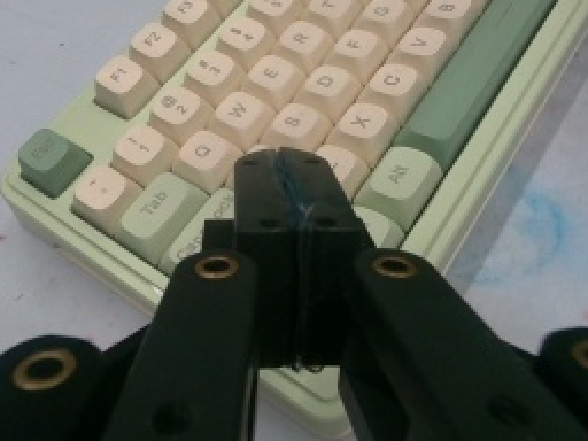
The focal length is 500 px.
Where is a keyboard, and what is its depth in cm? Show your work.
Position in the image: (373, 58)
Edges: (17, 159), (560, 74)
Apparent size = sqrt((560 - 17)**2 + (159 - 74)**2) = 550 px
Real size ~ 18.2 cm
Depth = focal length * real size / apparent size = 500 * 18.2 / 550 = 16.5 cm
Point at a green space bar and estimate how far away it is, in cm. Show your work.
Position in the image: (442, 125)
Edges: (468, 33), (515, 63)
Apparent size = sqrt((515 - 468)**2 + (63 - 33)**2) = 56 px
Real size ~ 1.8 cm
Depth = focal length * real size / apparent size = 500 * 1.8 / 56 = 16.1 cm
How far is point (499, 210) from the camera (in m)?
0.160
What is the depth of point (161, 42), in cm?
18.1
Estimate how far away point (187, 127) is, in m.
0.164
